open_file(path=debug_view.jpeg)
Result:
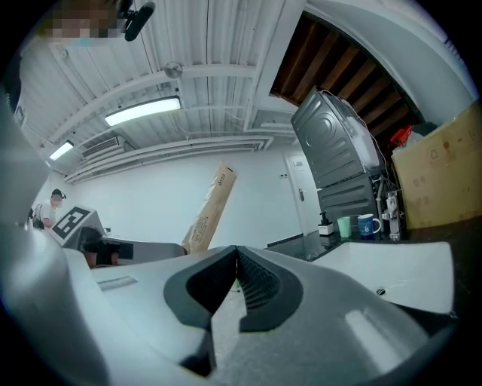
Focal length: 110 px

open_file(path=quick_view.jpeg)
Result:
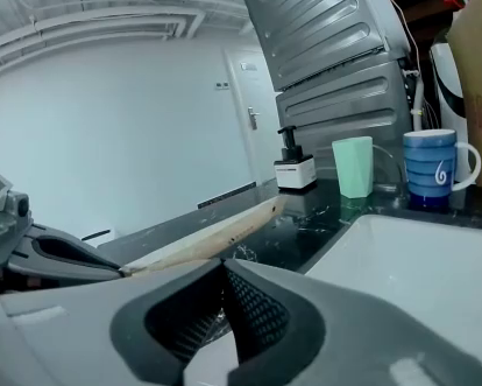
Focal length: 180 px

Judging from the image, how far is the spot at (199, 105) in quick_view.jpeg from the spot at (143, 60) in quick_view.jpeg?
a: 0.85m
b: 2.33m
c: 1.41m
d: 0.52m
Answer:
a
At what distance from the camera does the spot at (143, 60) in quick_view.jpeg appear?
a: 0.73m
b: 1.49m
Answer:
b
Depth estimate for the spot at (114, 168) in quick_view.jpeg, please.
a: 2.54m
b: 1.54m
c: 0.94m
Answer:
b
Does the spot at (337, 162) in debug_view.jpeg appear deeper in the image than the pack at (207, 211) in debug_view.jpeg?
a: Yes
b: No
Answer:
a
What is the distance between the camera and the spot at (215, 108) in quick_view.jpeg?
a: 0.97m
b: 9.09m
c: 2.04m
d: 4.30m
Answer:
c
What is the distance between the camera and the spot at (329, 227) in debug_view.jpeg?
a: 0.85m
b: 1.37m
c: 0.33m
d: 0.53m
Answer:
d
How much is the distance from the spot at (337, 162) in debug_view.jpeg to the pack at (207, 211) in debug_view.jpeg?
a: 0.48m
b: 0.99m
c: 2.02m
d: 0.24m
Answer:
b
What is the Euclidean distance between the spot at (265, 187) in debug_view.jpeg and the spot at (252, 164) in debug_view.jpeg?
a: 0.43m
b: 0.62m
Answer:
b
